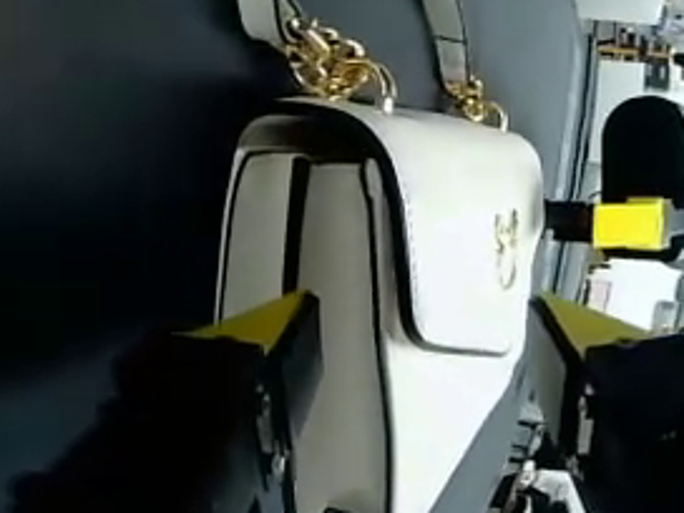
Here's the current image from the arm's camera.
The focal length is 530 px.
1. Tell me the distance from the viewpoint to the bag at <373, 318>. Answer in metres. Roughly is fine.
0.13 m
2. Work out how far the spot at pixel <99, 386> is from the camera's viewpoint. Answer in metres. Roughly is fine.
0.12 m
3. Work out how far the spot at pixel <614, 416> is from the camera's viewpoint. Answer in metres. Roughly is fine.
0.08 m
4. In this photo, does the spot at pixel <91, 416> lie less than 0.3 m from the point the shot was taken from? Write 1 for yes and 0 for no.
1
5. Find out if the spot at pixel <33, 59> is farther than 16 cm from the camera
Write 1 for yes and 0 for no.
0
